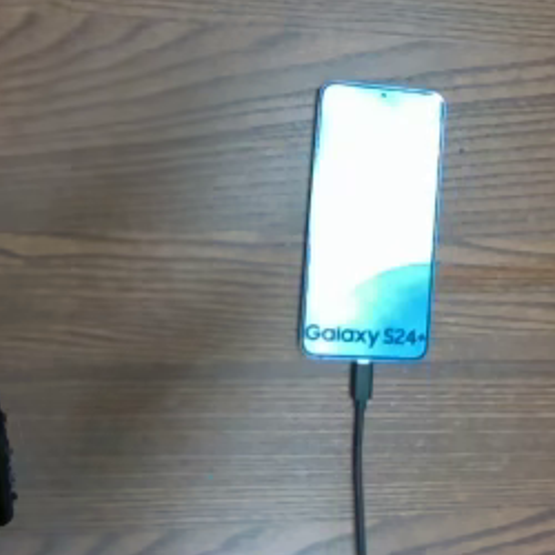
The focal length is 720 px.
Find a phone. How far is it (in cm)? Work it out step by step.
Location: (371, 220)
Edges: (363, 358), (380, 88)
Span in the image = sqrt((380 - 363)^2 + (358 - 88)^2) = 271 px
Physical span ≈ 15.6 cm
Distance = focal length * physical span / span in the image = 720 * 15.6 / 271 = 41.4 cm
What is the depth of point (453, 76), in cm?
44.1
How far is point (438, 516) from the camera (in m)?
0.42
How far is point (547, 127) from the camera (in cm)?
45.1
